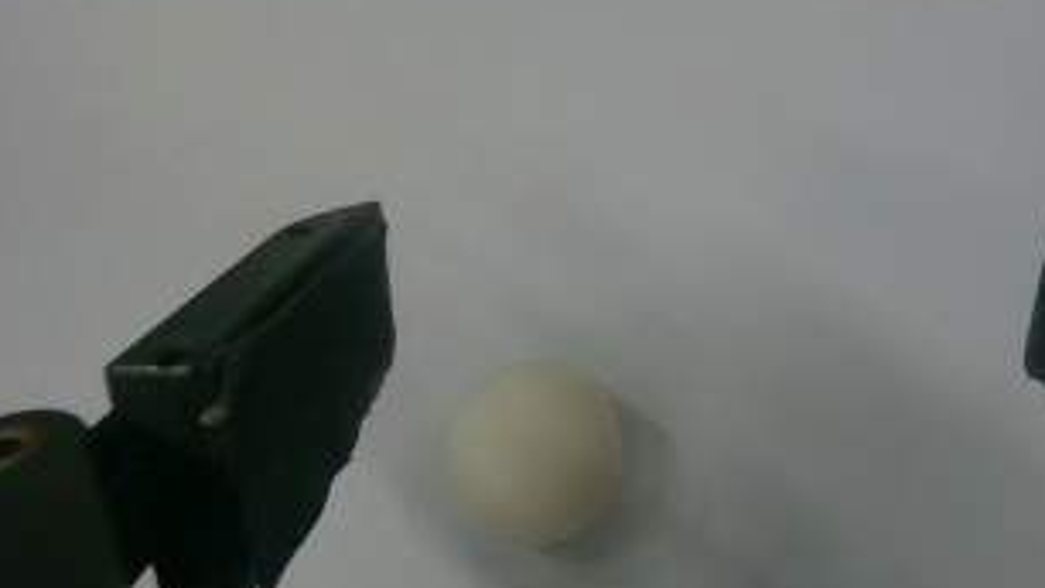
the white ball broader than 2.7 centimetres
Reply YES or NO.
=> YES
